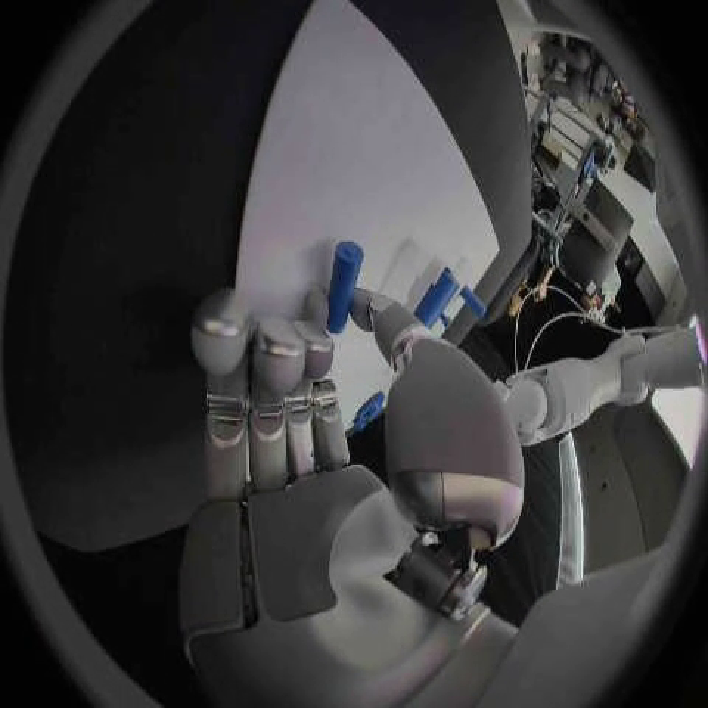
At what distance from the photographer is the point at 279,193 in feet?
0.252

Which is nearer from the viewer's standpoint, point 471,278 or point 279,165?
point 279,165

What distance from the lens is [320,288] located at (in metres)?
0.127

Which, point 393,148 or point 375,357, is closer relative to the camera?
point 393,148

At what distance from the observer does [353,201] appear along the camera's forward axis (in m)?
0.098

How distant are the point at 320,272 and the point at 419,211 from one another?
0.082 metres

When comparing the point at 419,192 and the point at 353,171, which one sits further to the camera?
the point at 419,192

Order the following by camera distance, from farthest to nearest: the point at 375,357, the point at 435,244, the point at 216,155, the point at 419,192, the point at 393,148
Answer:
the point at 375,357 > the point at 435,244 > the point at 419,192 > the point at 393,148 > the point at 216,155

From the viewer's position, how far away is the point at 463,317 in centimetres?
43.8

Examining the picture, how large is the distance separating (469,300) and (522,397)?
17.4cm

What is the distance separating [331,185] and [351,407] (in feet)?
0.872

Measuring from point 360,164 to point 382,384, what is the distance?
27.8cm

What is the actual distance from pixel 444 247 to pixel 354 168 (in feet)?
0.412

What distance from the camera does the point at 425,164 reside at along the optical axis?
0.332 feet

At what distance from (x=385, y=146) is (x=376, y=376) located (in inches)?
9.30

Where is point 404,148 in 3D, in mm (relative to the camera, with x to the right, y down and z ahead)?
(33, -94, 88)

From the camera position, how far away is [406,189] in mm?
109

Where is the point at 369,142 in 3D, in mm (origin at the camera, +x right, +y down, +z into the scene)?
(11, -86, 79)

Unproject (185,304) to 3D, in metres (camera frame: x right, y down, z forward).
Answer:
(-0.088, -0.021, 0.085)

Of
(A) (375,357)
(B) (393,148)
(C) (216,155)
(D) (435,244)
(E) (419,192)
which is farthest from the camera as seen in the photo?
(A) (375,357)

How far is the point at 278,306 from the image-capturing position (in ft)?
0.386

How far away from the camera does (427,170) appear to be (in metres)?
0.104

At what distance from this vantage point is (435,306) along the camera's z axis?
17.1 cm
